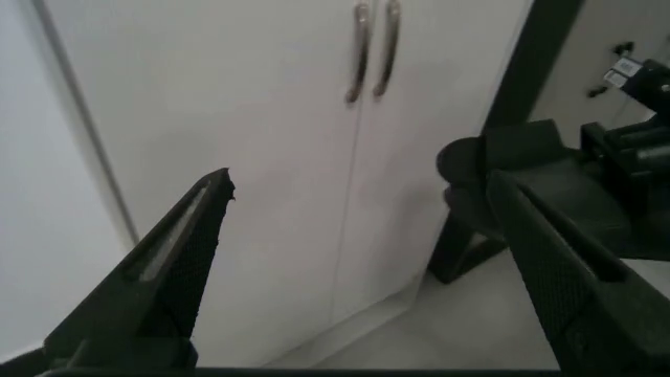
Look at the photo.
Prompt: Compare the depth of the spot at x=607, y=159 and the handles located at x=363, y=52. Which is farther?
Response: the handles located at x=363, y=52

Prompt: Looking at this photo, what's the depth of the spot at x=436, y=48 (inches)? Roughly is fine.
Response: 18in

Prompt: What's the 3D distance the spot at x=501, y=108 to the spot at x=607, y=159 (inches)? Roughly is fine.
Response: 14in

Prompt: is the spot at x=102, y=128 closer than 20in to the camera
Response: yes

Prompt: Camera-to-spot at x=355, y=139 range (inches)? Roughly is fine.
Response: 18in

